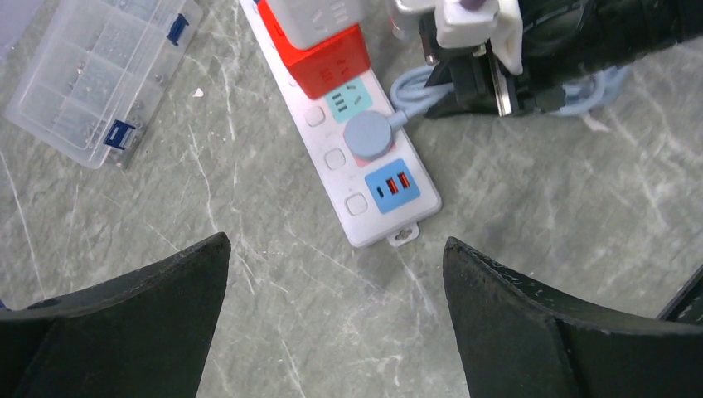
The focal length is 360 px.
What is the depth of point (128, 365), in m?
0.08
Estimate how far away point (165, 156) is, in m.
0.37
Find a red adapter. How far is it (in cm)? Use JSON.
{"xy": [326, 65], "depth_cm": 26.3}
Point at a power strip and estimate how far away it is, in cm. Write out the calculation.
Location: (381, 191)
Endpoints: (299, 132), (384, 93)
Span in pixels = √((384 − 299)² + (132 − 93)²) = 94 px
Real span ≈ 7.8 cm
Distance from the camera = focal length × real span ÷ span in pixels = 360 × 7.8 ÷ 94 = 29.9 cm
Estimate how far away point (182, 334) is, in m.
0.11
